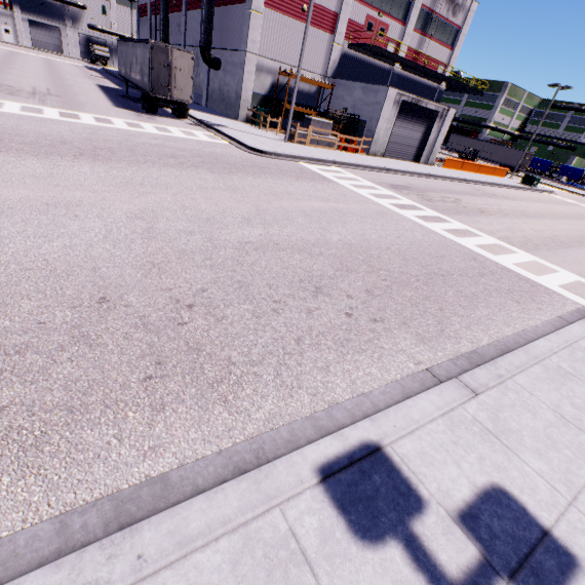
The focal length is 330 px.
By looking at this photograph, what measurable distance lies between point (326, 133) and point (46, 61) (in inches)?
1773

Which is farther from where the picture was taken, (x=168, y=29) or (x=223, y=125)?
(x=168, y=29)

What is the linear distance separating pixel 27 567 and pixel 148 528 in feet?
2.48

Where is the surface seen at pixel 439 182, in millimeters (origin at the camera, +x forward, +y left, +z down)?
(24831, -11067, -8265)

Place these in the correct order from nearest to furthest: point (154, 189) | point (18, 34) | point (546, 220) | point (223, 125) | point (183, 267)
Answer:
point (183, 267) → point (154, 189) → point (546, 220) → point (223, 125) → point (18, 34)

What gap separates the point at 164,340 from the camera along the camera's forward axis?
13.9ft

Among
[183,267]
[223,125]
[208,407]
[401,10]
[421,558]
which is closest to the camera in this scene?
[421,558]

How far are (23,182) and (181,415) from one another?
7.69 metres

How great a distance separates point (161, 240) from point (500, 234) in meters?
13.6

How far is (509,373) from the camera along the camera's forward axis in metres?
4.77

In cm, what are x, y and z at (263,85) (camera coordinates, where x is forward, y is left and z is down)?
(2787, 246, -1733)

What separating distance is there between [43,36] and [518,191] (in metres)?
87.8

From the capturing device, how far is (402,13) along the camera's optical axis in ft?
102

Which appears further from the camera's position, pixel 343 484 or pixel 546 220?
pixel 546 220

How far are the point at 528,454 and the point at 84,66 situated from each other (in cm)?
7260

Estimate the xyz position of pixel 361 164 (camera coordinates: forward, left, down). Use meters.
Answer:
(21.58, -4.52, -8.32)

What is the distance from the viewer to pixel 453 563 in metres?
2.47

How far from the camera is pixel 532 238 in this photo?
1463 cm

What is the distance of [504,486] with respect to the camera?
3.15 metres

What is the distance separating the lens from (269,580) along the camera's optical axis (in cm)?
215

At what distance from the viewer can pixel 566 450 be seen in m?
3.74

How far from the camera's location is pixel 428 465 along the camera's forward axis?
3170 mm

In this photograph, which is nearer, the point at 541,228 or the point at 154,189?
the point at 154,189
